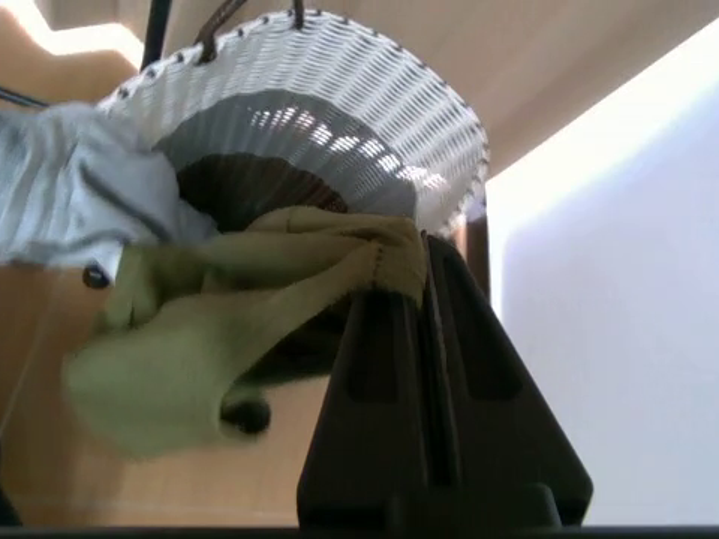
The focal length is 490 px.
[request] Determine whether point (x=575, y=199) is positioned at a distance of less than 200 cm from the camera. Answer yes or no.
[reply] Yes
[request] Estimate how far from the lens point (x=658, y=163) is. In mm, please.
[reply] 790 mm
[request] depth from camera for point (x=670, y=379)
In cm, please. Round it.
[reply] 69 cm
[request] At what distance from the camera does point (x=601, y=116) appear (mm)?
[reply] 900 mm
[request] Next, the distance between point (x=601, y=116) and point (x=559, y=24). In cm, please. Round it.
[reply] 19 cm
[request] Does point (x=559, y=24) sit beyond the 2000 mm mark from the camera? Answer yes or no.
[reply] No
